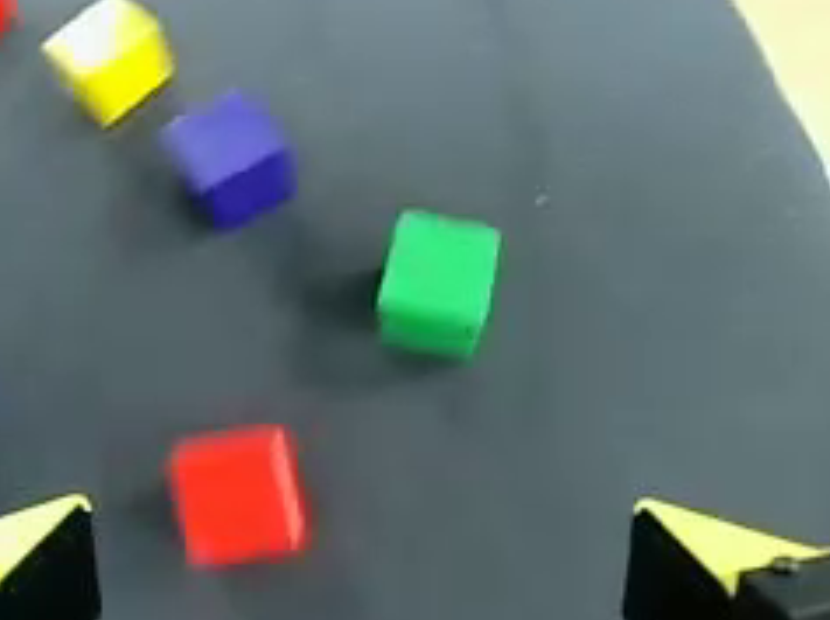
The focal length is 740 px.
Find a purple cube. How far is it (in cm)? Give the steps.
Position in the image: (229, 148)
Edge pixels: (203, 106), (262, 209)
Size in pixels = √((262 - 203)² + (209 - 106)²) = 119 px
Real size ≈ 3.9 cm
Distance = focal length × real size / size in pixels = 740 × 3.9 / 119 = 24.3 cm
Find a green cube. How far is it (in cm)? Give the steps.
Position in the image: (439, 278)
Edge pixels: (425, 352), (447, 217)
Size in pixels = √((447 - 425)² + (352 - 217)²) = 137 px
Real size ≈ 4.0 cm
Distance = focal length × real size / size in pixels = 740 × 4.0 / 137 = 21.6 cm
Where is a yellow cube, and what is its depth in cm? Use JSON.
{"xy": [110, 54], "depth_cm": 24.9}
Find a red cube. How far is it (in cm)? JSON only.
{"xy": [236, 488], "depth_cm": 18.1}
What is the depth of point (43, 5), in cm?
30.6
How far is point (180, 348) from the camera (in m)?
0.23
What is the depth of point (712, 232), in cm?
24.5
